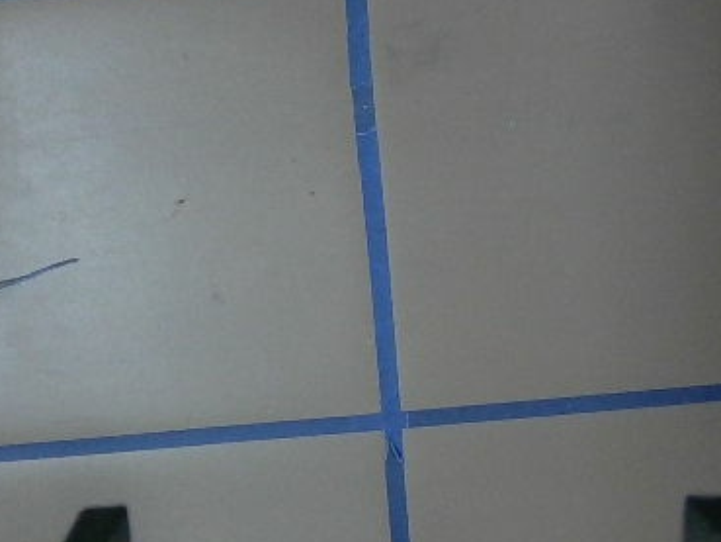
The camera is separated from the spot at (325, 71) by 420 mm.
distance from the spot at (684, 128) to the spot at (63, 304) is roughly 320 mm
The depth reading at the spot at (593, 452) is 497 mm.
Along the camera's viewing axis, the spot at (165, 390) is 479 mm out.
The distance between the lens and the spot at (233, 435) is 490 mm.
